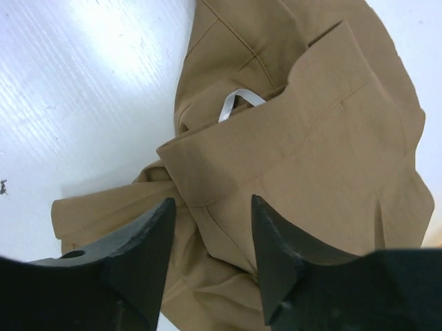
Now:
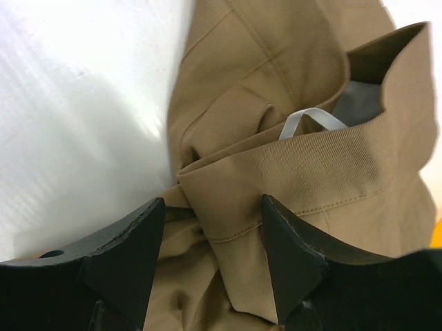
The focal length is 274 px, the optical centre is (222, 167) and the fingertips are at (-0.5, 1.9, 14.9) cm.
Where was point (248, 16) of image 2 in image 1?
[230, 22]
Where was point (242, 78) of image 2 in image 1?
[234, 73]
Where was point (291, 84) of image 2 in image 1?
[272, 75]
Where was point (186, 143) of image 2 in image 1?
[181, 122]
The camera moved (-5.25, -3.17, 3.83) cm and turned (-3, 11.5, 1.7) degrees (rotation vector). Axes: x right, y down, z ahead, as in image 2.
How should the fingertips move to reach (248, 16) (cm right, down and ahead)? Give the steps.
Match in image 1: (230, 22)
Lens distortion: small
With the camera's turn undone = (230, 22) rotated by (3, -11.5, -1.7) degrees = (169, 1)
Parallax in x = 169 − 248 = -79 px
Pixels from centre = 169 − 222 = -53 px
Depth = (focal length × move right − pixels from centre × move ahead) ÷ parallax = (274 × (-5.25) − (-53) × 3.83) ÷ (-79) = (-1438.5 − (-202.99)) ÷ (-79) = -1235.51 ÷ (-79) = 15.6 cm
Right of the camera = (x − centre x) × depth ÷ focal length = (248 − 222) × 15.6 ÷ 274 = 1.5 cm
Down from the camera = (y − centre y) × depth ÷ focal length = (16 − 167) × 15.6 ÷ 274 = -8.6 cm
From the fingertips = (right, down, depth) − fingertips = (1.5, -8.6, 15.6) − (-0.5, 1.9, 14.9) = (2.0, -10.5, 0.7) cm
Would closing now pinch that exact spot? no
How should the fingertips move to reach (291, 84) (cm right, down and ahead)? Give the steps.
Match in image 1: (272, 75)
Lens distortion: small
With the camera's turn undone = (272, 75) rotated by (3, -11.5, -1.7) degrees = (214, 60)
Parallax in x = 214 − 291 = -77 px
Pixels from centre = 214 − 222 = -8 px
Depth = (focal length × move right − pixels from centre × move ahead) ÷ parallax = (274 × (-5.25) − (-8) × 3.83) ÷ (-77) = (-1438.5 − (-30.64)) ÷ (-77) = -1407.86 ÷ (-77) = 18.3 cm
Right of the camera = (x − centre x) × depth ÷ focal length = (291 − 222) × 18.3 ÷ 274 = 4.6 cm
Down from the camera = (y − centre y) × depth ÷ focal length = (84 − 167) × 18.3 ÷ 274 = -5.5 cm
From the fingertips = (right, down, depth) − fingertips = (4.6, -5.5, 18.3) − (-0.5, 1.9, 14.9) = (5.1, -7.4, 3.4) cm
Would closing now pinch that exact spot? no
